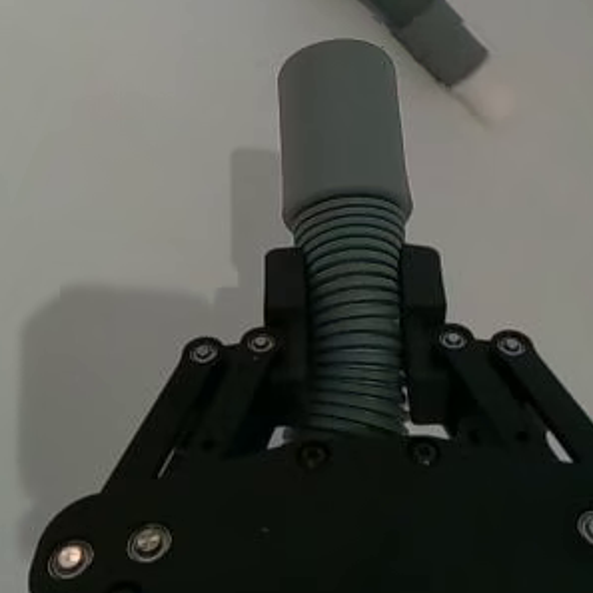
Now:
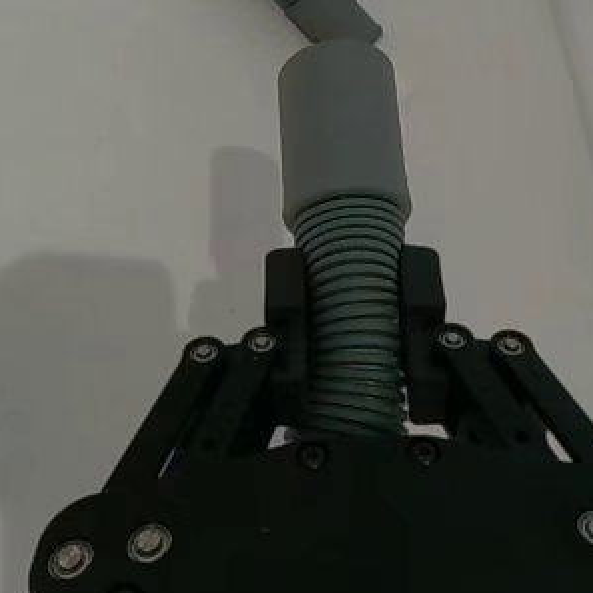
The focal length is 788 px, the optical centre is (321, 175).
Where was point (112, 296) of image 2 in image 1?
[249, 293]
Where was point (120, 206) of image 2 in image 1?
[253, 209]
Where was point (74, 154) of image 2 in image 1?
[212, 158]
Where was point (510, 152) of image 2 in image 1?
out of view
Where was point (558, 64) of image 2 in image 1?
out of view
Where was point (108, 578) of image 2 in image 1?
on the gripper
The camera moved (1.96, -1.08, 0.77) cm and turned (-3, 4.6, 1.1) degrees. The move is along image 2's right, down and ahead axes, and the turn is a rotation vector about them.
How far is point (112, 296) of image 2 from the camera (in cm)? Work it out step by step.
In image 1: (249, 293)
Lens distortion: small
Corrected for the turn = (249, 293) rotated by (3, -4.6, -1.1) degrees = (187, 254)
Disparity in x = 187 - 112 = 75 px
Pixels from centre = 187 - 321 = -134 px
Depth = (focal length * move right - pixels from centre * move ahead) / disparity = (788 * 1.96 - (-134) * 0.77) / 75 = (1544.48 - (-103.18)) / 75 = 1647.66 / 75 = 22.0 cm
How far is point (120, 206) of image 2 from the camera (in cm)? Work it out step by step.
In image 1: (253, 209)
Lens distortion: small
Corrected for the turn = (253, 209) rotated by (3, -4.6, -1.1) degrees = (189, 170)
Disparity in x = 189 - 120 = 69 px
Pixels from centre = 189 - 321 = -132 px
Depth = (focal length * move right - pixels from centre * move ahead) / disparity = (788 * 1.96 - (-132) * 0.77) / 69 = (1544.48 - (-101.64)) / 69 = 1646.12 / 69 = 23.9 cm
